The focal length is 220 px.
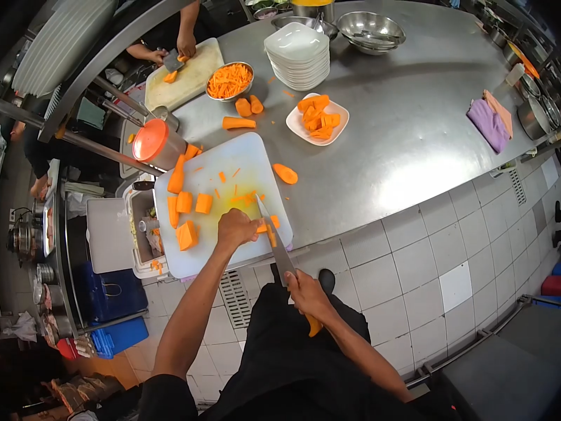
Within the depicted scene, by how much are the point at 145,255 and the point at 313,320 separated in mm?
921

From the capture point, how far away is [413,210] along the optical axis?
1230 mm

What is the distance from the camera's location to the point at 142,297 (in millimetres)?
1527

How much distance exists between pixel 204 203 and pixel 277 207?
7.78 inches

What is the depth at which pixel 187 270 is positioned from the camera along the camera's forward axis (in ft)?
1.898

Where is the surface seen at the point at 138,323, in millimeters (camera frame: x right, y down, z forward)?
(-1285, 1013, 1444)

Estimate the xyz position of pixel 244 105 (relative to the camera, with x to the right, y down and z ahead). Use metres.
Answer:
(-0.108, -0.324, 0.603)

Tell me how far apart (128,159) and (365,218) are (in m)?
0.732

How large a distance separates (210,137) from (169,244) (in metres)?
0.372

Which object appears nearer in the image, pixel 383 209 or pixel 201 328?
pixel 201 328

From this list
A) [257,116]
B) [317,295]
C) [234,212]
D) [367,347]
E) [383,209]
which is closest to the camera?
[367,347]

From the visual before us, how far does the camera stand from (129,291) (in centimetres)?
135.7

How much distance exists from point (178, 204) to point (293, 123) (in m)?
0.397

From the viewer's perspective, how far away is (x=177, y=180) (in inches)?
23.09

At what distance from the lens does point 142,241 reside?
0.954 metres

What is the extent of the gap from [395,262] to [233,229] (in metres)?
1.215

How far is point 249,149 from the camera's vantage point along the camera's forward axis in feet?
1.913

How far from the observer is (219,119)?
640 mm

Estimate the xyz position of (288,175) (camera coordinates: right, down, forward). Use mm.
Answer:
(22, -95, 574)

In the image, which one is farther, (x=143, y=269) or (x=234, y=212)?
(x=143, y=269)

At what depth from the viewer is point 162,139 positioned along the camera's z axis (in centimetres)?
52.4

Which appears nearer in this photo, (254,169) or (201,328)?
(201,328)

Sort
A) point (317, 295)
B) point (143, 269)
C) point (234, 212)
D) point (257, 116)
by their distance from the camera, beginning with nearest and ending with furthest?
point (317, 295), point (234, 212), point (257, 116), point (143, 269)
